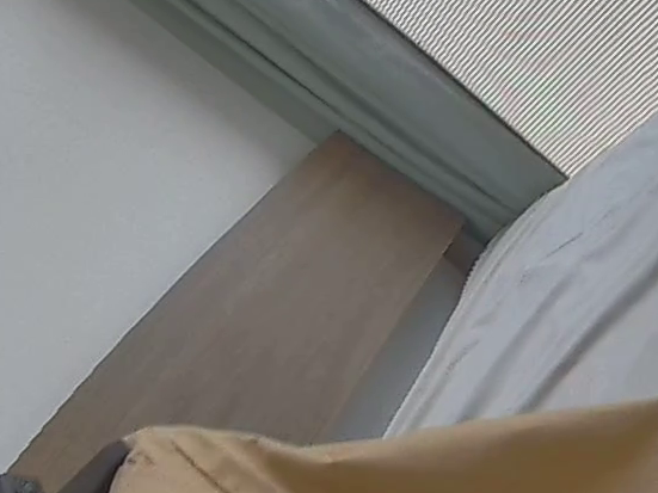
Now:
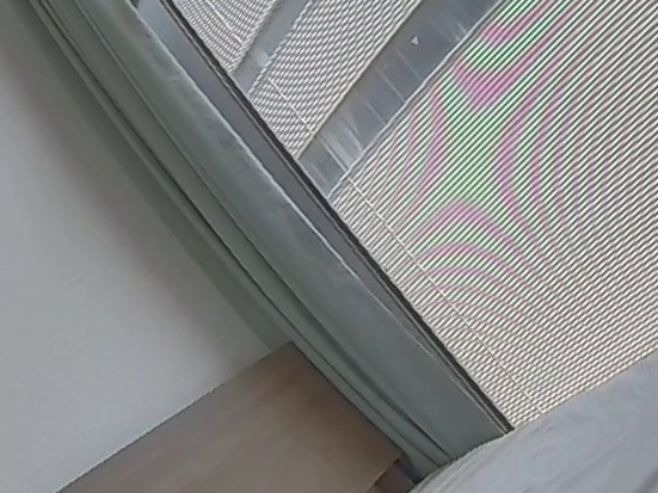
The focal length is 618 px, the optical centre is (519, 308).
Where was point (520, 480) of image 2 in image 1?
[600, 204]
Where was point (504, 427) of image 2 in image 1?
[562, 177]
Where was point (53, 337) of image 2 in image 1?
[104, 172]
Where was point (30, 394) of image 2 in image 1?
[96, 229]
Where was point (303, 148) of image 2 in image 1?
out of view
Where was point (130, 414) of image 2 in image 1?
[198, 227]
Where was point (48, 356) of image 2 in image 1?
[104, 190]
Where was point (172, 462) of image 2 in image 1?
[251, 261]
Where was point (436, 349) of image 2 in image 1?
[484, 109]
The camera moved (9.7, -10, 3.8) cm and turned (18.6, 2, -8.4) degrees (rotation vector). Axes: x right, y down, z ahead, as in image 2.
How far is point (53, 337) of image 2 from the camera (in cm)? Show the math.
Match in image 1: (104, 172)
Lens distortion: too large to triangulate
Depth by eye ≈ 110.5 cm
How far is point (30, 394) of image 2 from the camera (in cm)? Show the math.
Match in image 1: (96, 229)
Lens distortion: too large to triangulate
Depth by eye ≈ 100.8 cm
